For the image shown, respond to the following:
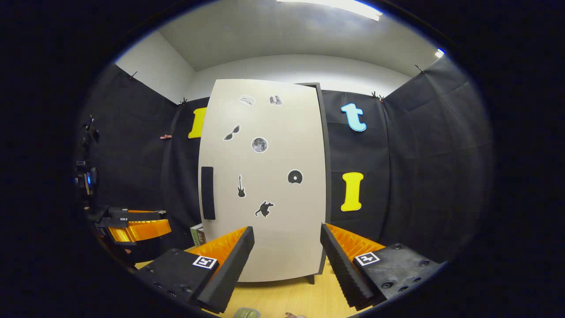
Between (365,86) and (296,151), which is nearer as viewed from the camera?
(296,151)

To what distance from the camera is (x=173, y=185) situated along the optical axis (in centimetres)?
75.6

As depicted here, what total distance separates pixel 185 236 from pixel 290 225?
92.3 centimetres

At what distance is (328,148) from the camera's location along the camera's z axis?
1.271 ft

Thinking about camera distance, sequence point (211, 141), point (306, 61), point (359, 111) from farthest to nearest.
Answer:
point (306, 61)
point (359, 111)
point (211, 141)

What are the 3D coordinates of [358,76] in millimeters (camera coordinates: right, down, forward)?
(718, -935, 964)

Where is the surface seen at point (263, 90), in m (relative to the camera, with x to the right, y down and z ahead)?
(-0.062, -0.258, 0.387)

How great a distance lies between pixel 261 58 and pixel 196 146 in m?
1.22

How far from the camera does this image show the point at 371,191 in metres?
0.78

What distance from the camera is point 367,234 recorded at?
2.451 feet

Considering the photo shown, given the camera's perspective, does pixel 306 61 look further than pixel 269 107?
Yes

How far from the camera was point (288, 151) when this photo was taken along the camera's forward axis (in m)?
0.37

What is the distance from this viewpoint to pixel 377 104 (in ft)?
2.83

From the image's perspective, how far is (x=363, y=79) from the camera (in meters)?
0.95

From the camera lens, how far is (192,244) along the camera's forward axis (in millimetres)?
723

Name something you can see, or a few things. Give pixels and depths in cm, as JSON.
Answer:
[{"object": "door", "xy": [273, 190], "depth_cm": 35.3}]

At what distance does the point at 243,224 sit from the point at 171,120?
1.11m

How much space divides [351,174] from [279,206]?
633 millimetres
